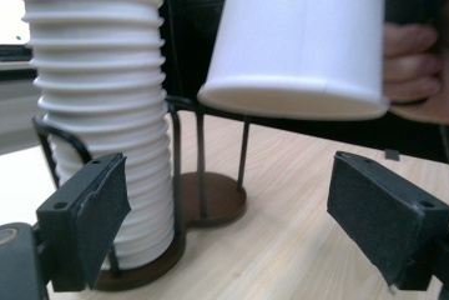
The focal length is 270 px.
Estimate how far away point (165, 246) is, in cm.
23.0
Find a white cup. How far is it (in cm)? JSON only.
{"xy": [296, 66], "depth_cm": 9.9}
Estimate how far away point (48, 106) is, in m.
0.17
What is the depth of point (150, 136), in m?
0.19
